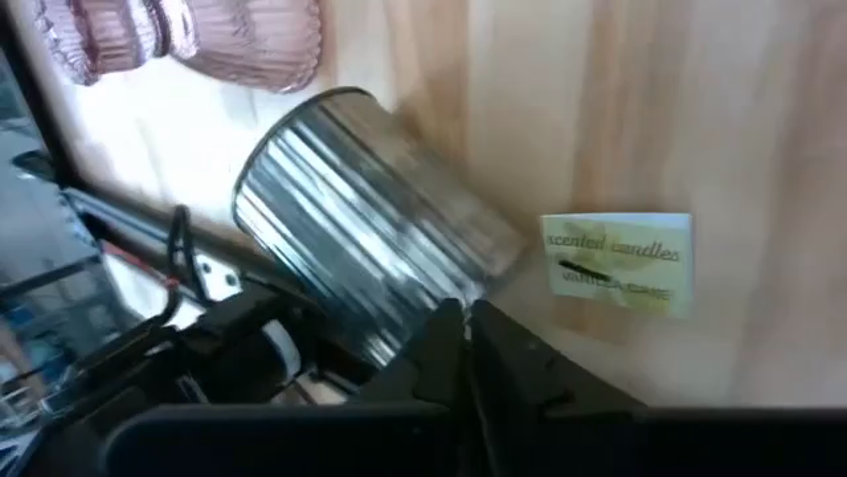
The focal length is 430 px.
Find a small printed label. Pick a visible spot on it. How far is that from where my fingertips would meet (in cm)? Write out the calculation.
Where the fingertips would meet: pixel (466, 316), depth ≈ 11.0 cm
Small printed label: pixel (616, 259), depth ≈ 17.9 cm
Ahead = object depth - fingertip depth = 17.9 - 11.0 = 6.9 cm
Right of the fingertips ≈ 6.9 cm
Down from the fingertips ≈ -1.2 cm
Distance = √(ahead² + right² + down²) = √(6.9² + 6.9² + (-1.2)²) = 9.8 cm
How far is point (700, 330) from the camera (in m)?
0.17
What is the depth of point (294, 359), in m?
0.28
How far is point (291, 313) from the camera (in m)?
0.27
